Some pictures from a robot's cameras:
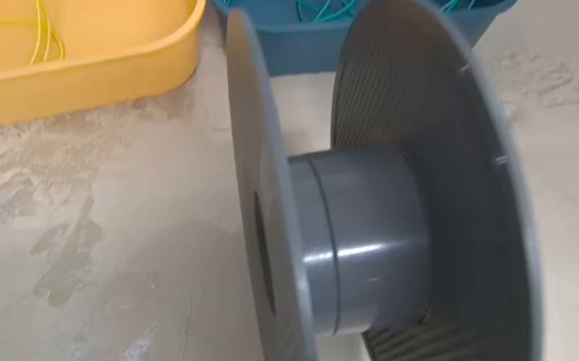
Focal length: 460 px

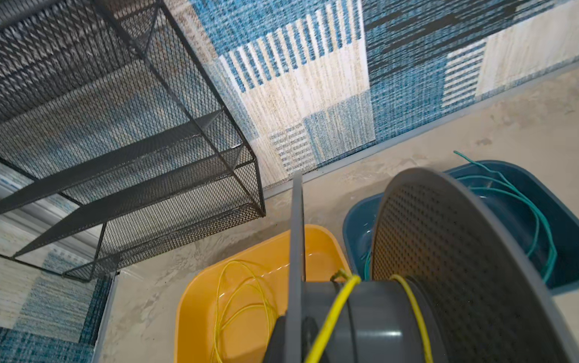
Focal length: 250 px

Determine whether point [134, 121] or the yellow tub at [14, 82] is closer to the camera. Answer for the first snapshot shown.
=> The yellow tub at [14, 82]
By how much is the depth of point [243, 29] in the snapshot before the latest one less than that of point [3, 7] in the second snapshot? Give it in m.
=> 0.103 m
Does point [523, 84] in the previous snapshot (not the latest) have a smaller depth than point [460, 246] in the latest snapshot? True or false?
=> False
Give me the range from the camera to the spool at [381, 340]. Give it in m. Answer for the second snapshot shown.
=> 0.099 m
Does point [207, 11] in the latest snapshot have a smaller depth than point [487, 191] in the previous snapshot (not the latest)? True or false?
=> False
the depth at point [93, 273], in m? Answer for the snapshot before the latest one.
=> 0.303 m
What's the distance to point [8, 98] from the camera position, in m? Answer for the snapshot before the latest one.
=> 0.310 m
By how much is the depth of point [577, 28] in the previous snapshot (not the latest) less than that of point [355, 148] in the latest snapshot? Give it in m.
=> 0.092 m
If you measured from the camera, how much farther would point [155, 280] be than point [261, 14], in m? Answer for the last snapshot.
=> 0.146 m
